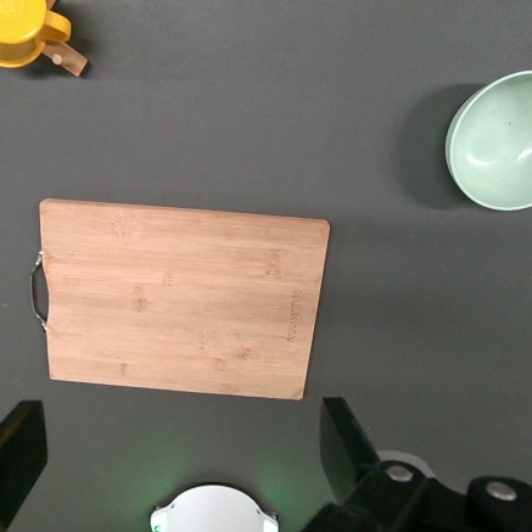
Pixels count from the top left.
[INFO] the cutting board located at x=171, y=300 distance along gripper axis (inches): 15.9
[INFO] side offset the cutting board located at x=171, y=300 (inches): left 1.7
